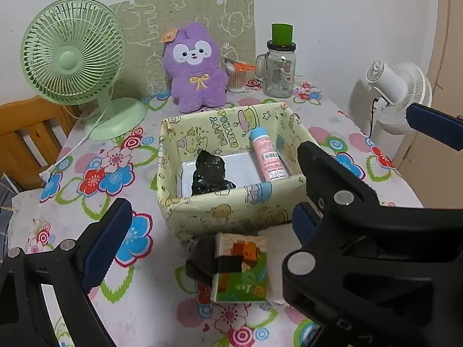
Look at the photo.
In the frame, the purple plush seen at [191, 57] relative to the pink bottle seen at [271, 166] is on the left.
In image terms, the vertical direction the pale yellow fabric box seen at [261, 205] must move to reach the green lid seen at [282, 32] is up.
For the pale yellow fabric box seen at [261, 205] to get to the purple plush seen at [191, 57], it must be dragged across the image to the left.
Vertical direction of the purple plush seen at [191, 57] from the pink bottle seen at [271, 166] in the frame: up
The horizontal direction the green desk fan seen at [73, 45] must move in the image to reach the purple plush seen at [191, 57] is right.
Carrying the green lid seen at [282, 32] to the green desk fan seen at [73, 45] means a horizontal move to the left in the frame.
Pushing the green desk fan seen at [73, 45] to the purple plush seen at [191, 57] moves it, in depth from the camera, farther
